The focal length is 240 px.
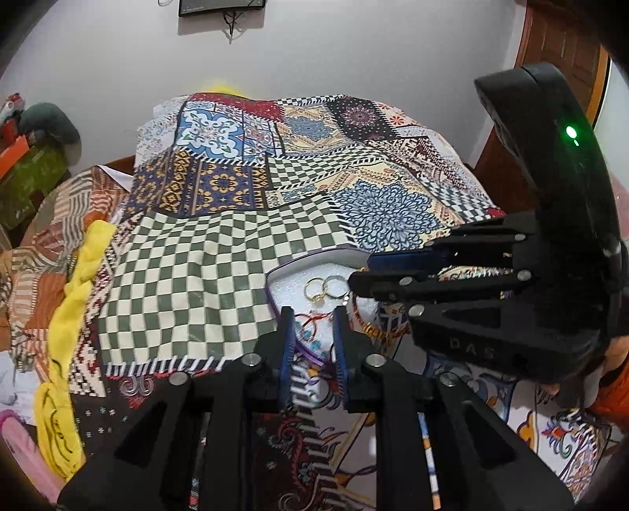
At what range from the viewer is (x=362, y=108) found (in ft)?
2.004

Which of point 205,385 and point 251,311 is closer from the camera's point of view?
point 205,385

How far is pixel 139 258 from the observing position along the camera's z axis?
0.195 meters

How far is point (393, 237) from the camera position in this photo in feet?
0.839

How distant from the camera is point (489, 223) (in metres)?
0.133

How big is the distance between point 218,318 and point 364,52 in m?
1.448

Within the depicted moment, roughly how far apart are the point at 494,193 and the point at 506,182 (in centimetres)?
16.2

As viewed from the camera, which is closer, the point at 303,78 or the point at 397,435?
the point at 397,435

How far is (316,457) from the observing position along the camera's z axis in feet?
0.391

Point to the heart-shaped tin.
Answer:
[275, 275]

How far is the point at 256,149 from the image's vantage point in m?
0.398

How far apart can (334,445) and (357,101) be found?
786mm

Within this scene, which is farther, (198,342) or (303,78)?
(303,78)

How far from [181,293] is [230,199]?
177 mm

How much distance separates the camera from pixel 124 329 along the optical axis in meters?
0.155

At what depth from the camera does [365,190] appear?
312mm

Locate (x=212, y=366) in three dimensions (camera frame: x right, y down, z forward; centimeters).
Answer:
(-7.9, 8.7, 15.9)

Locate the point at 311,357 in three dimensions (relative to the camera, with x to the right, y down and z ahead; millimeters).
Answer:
(-3, 73, 158)
